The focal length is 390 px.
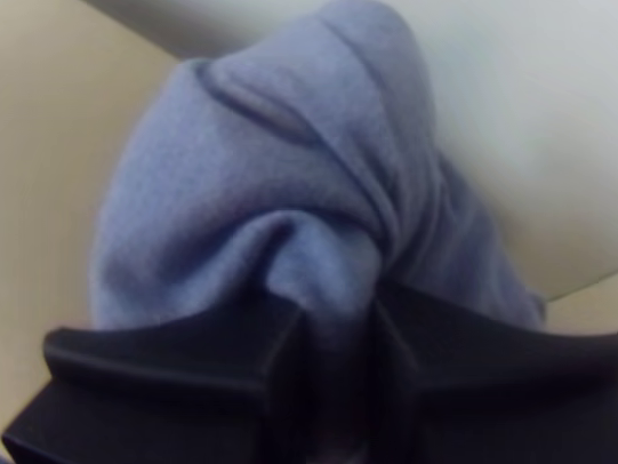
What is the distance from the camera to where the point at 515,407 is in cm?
4.2

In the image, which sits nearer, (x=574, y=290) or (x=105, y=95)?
(x=105, y=95)

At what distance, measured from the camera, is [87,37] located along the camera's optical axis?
0.237 metres

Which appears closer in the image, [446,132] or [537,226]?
[446,132]

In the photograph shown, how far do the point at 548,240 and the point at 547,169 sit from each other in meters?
0.152

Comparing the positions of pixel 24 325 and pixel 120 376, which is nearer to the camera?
pixel 120 376

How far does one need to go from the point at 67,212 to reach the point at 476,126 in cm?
41.0

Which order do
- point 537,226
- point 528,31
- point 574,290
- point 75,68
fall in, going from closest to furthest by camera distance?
point 75,68, point 528,31, point 537,226, point 574,290

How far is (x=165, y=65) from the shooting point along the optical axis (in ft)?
0.828

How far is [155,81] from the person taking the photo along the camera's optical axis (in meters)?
0.246

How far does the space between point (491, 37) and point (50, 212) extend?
392 millimetres

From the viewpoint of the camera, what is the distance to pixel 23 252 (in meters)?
0.177

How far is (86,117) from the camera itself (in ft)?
0.714

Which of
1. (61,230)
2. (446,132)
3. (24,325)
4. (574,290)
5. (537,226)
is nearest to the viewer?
(24,325)

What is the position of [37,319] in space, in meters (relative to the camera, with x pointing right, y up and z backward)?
(-0.145, -0.051, -0.169)

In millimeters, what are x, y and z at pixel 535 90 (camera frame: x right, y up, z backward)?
(235, 142, -340)

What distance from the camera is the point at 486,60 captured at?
33.9cm

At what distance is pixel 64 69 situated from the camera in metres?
0.222

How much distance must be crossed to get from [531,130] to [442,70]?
0.416 feet

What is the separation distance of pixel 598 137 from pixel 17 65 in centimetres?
55.9

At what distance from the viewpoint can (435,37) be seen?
1.124 ft

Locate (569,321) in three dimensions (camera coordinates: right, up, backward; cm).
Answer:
(45.3, -17.6, -57.4)

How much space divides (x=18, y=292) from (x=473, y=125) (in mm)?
451
